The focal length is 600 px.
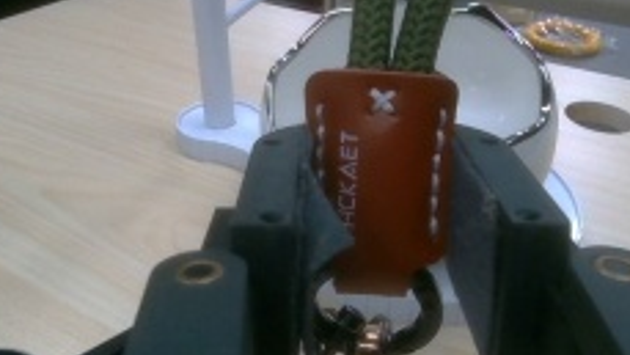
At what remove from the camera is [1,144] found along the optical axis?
1.287 feet

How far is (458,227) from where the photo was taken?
8.8 centimetres

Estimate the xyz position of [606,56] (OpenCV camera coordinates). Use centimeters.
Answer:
(105.7, -43.9, 212.2)

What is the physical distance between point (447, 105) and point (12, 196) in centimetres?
32.8

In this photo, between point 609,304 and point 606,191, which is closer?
point 609,304

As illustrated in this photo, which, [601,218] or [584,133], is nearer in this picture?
[601,218]

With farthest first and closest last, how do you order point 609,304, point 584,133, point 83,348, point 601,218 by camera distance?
point 584,133 → point 601,218 → point 83,348 → point 609,304

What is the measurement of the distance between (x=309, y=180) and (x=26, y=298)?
24.7 cm

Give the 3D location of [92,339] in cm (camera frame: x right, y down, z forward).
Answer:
(-9.5, 6.9, 26.1)

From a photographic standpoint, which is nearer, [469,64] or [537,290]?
[537,290]

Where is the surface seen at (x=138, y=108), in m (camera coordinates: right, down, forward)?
(-0.128, -0.051, 0.435)

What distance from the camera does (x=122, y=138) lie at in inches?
15.67

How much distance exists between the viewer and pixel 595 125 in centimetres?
42.1

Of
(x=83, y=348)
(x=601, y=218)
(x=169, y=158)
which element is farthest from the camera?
(x=169, y=158)

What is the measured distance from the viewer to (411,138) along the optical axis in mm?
77

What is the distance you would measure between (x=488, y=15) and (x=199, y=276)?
0.772ft

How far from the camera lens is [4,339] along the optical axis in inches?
10.27

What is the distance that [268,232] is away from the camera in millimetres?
70

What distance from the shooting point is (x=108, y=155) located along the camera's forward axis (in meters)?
0.381

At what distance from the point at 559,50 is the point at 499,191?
225.4cm

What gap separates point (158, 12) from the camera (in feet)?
1.996

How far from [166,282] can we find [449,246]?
0.142 feet

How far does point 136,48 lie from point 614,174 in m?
0.398
